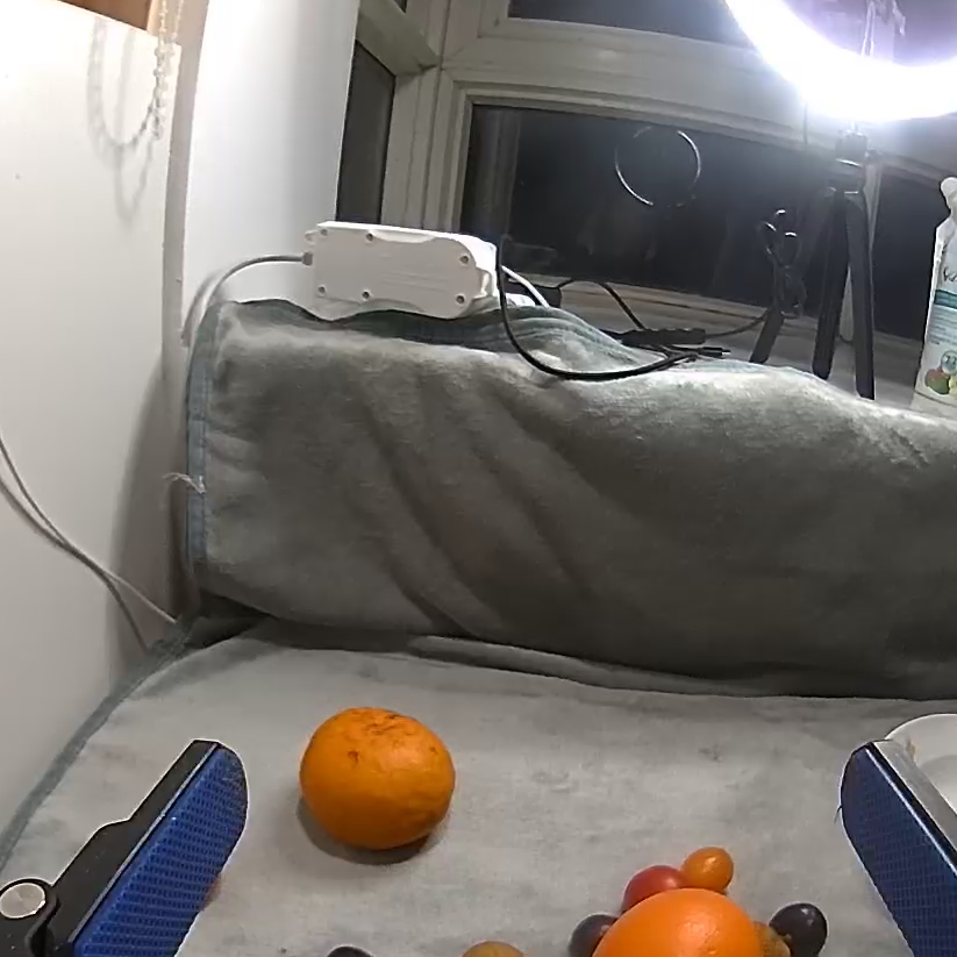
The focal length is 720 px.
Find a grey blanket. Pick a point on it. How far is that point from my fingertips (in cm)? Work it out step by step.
Where the fingertips would meet: pixel (543, 725), depth ≈ 13.1 cm
Grey blanket: pixel (729, 519), depth ≈ 40.7 cm
Forward = object depth - fingertip depth = 40.7 - 13.1 = 27.6 cm
Right of the fingertips ≈ 10.8 cm
Down from the fingertips ≈ -4.6 cm
Distance = sqrt(forward^2 + right^2 + down^2) = sqrt(27.6^2 + 10.8^2 + (-4.6)^2) = 30.0 cm
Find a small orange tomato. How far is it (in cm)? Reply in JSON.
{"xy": [709, 865], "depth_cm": 29.6}
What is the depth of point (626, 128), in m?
1.033
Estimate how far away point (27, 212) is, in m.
0.241
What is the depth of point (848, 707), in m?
0.444
